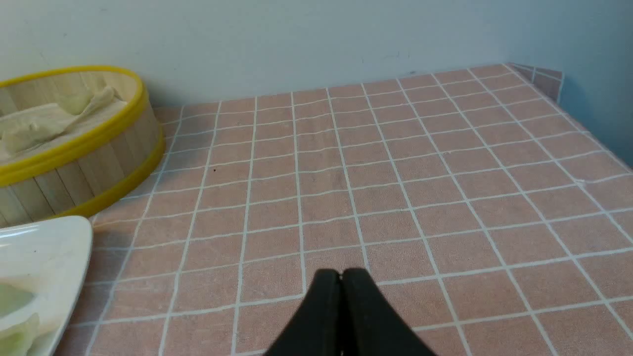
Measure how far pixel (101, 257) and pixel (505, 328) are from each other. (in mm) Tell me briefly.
My estimate is 310 millimetres.
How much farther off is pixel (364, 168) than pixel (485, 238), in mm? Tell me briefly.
95 millimetres behind.
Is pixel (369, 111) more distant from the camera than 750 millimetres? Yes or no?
No
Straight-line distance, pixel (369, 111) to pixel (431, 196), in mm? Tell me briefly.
approx 179 millimetres
